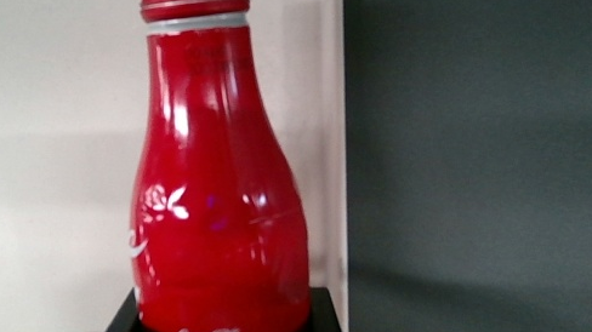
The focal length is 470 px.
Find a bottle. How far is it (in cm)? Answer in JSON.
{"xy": [217, 221], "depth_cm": 11.0}
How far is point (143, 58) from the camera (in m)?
0.197
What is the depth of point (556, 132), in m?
0.163
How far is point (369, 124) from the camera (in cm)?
17.8
